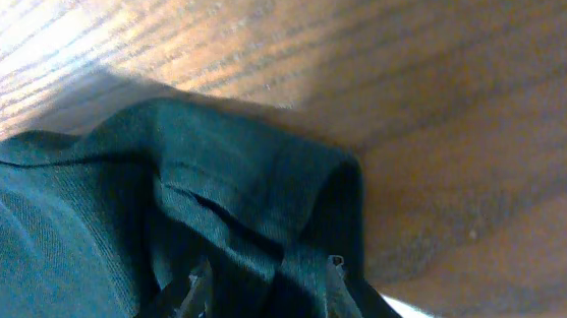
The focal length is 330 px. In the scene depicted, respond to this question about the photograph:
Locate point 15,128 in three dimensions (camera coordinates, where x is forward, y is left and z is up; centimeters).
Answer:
(14.9, 12.6, 1.4)

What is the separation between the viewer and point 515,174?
7.9cm

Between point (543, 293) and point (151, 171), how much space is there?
113 millimetres

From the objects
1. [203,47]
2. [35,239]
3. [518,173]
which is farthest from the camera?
[35,239]

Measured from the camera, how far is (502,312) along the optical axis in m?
0.085

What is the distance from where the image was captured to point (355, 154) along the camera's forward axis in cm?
9.2

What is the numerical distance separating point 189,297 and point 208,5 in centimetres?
8.3

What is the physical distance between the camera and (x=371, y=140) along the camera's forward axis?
0.090 m

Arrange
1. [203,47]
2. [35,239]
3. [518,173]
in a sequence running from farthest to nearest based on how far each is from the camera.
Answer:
[35,239] → [203,47] → [518,173]

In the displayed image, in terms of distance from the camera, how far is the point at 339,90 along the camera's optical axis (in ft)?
0.297

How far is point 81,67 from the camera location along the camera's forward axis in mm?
125

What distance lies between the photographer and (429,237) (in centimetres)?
8.8

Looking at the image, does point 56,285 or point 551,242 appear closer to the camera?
point 551,242

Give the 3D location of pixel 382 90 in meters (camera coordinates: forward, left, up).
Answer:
(0.087, -0.025, 0.018)

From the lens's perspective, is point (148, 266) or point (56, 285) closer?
point (148, 266)

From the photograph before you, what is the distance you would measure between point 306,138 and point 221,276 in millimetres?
51

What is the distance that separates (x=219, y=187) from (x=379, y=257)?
0.167 ft

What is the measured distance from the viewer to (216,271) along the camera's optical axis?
0.103 metres

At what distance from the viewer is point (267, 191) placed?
0.096 metres

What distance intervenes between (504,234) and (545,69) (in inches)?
1.52

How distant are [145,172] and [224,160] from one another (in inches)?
1.16

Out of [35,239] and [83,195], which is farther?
[35,239]

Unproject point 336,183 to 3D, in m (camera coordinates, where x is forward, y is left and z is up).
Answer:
(0.090, -0.014, -0.007)
